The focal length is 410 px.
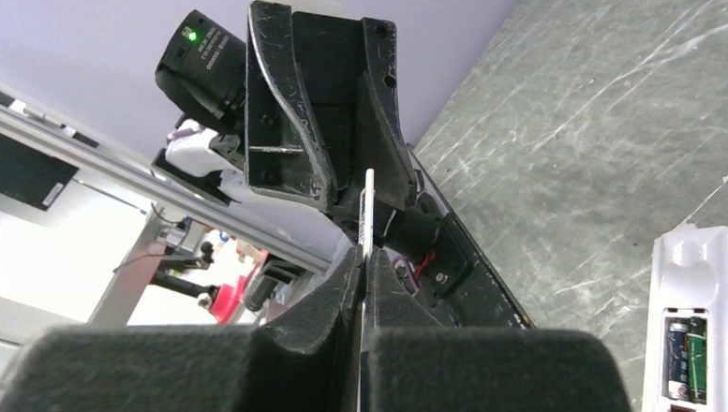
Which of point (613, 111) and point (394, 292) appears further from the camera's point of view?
point (613, 111)

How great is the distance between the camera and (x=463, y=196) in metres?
0.528

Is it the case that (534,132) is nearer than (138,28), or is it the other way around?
(534,132)

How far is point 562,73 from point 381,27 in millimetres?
326

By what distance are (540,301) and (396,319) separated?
0.997ft

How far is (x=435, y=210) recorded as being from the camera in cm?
56.7

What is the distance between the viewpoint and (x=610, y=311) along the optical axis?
283 millimetres

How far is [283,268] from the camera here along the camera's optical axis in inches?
38.69

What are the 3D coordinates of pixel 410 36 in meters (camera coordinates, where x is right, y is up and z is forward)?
(0.081, 0.290, 0.692)

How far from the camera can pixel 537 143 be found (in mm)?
445

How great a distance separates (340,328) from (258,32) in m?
0.179

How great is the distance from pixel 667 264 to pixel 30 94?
0.927 metres

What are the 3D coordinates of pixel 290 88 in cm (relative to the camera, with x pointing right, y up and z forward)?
(-3.5, 5.7, 19.8)

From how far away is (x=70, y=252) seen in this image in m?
3.115

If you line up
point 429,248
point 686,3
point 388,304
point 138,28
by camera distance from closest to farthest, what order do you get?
point 388,304, point 686,3, point 429,248, point 138,28

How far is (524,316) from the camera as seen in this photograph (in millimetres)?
353

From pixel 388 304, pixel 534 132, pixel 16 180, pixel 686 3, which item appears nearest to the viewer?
pixel 388 304

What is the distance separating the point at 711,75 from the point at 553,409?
0.389m

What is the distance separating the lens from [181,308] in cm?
184.4

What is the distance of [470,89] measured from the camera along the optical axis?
0.665 m

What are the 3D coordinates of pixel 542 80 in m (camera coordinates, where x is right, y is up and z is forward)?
(0.223, 0.157, 0.497)

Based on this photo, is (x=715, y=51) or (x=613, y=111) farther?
(x=613, y=111)

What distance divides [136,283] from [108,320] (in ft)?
0.298
